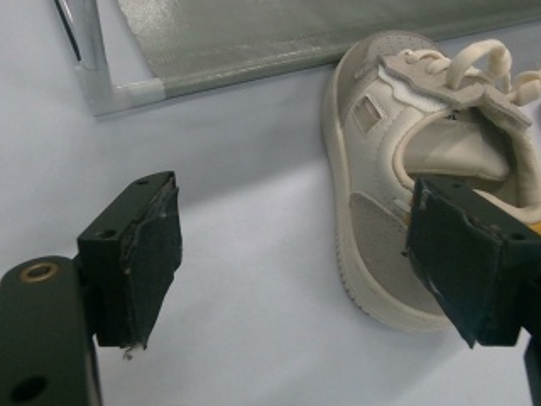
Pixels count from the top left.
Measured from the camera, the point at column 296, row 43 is 23.6 cm away.
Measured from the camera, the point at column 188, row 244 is 15.7 cm away.
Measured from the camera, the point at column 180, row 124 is 18.8 cm away.
